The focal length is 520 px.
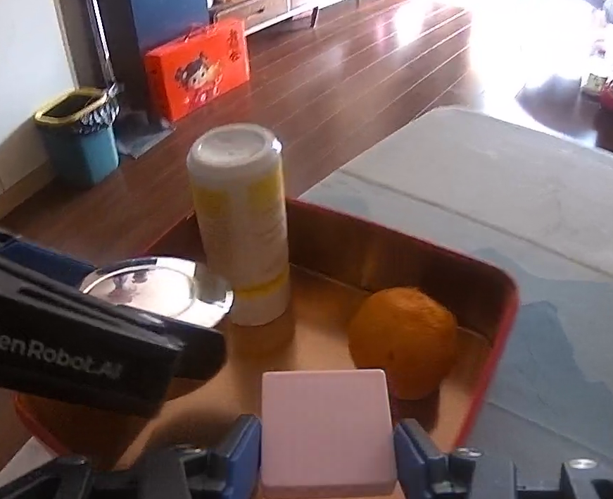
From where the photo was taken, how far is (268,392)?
0.502 ft

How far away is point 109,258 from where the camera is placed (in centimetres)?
149.9

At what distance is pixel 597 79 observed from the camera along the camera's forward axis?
224.9cm

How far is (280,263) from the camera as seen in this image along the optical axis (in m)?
0.284

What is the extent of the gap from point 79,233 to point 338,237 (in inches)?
59.23

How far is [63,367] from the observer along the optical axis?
0.101 meters

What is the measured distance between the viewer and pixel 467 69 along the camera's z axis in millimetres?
2547

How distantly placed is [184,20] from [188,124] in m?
0.480

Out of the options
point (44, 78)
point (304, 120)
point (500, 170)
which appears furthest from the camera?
point (304, 120)

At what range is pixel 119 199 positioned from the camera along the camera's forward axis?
1727 mm

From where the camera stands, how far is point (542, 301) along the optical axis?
31.8cm

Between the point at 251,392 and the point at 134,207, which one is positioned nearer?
the point at 251,392

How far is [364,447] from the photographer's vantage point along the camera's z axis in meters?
0.139

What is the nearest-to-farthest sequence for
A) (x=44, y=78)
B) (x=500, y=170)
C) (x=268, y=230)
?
(x=268, y=230), (x=500, y=170), (x=44, y=78)

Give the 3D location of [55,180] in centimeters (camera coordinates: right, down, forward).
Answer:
(-95.5, -28.3, 183.7)

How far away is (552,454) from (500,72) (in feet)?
8.875

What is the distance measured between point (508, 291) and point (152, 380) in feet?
0.612

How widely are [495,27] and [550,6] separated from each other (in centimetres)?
48.2

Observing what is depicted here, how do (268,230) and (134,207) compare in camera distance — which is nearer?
(268,230)

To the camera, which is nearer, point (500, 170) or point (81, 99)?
point (500, 170)

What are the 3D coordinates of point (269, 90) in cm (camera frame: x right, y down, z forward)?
(-17.1, -73.1, 233.6)

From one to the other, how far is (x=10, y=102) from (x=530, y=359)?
71.77 inches

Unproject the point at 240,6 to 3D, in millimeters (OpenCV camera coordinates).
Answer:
(-326, -1181, 2344)
